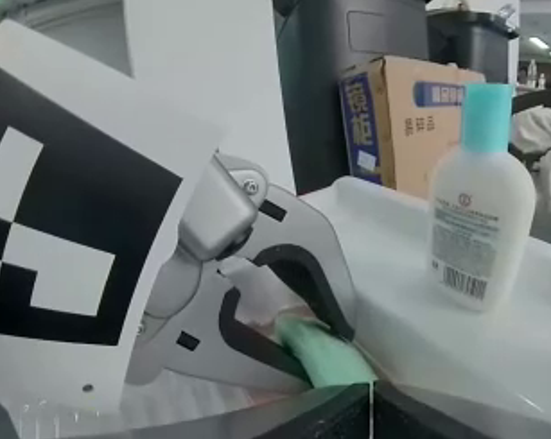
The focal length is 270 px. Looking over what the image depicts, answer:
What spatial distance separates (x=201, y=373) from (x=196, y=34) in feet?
1.551

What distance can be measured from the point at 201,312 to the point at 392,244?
6.56 inches

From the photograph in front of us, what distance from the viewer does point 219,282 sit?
0.118m

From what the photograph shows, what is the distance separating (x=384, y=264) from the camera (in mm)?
195

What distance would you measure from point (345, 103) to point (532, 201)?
2.171 ft

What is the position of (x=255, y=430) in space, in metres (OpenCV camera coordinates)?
(-0.009, 0.058, 0.065)

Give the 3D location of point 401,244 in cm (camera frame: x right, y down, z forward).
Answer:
(10.5, 2.0, 21.3)

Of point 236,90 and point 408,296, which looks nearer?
point 408,296

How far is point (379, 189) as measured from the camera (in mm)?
271

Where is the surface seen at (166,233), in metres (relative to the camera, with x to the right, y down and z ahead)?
(-0.029, 0.003, 0.075)

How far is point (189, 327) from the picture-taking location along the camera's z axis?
112 millimetres

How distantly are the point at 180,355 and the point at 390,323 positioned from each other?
0.121 meters

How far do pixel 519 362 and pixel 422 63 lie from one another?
0.744 meters

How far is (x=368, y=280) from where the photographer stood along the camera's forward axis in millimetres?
185

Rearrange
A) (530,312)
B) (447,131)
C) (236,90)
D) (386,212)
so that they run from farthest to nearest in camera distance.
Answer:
1. (447,131)
2. (236,90)
3. (386,212)
4. (530,312)

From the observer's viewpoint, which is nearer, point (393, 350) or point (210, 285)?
point (210, 285)

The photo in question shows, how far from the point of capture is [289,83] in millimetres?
792

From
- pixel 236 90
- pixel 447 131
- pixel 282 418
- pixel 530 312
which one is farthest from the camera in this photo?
pixel 447 131

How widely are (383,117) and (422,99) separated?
151mm

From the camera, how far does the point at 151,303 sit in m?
0.093

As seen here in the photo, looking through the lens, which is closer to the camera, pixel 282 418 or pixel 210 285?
pixel 282 418

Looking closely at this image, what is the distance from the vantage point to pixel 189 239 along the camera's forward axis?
8.4cm

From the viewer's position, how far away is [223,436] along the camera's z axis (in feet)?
0.203
